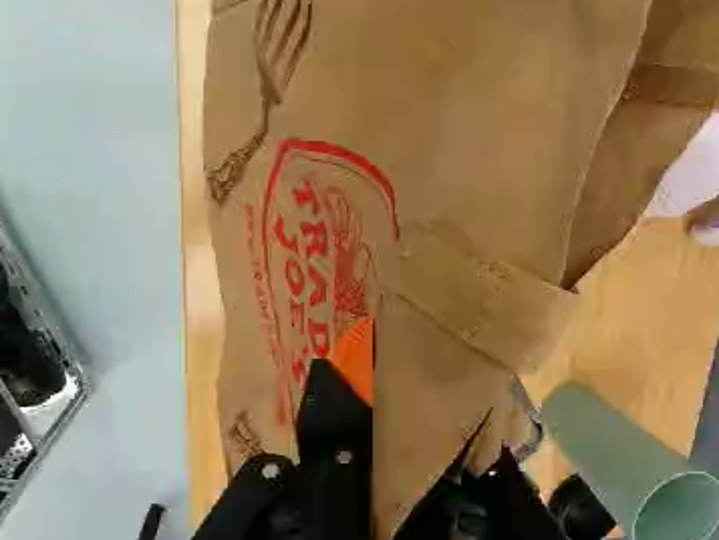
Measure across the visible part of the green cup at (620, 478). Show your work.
Physical size ≈ 7.4 cm
Opposite edges: (603, 503), (650, 435)
Size in pixels = sqrt((650 - 603)^2 + (503 - 435)^2) = 83 px
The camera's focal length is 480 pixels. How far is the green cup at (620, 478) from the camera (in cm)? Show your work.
Distance from the camera = focal length * physical size / size in pixels = 480 * 7.4 / 83 = 42.8 cm
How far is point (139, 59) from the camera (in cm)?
99.2
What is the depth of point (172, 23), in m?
0.987
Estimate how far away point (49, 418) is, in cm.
100.5
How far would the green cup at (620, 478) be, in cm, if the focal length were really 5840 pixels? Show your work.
Distance from the camera = focal length * physical size / size in pixels = 5840 * 7.4 / 83 = 520.7 cm
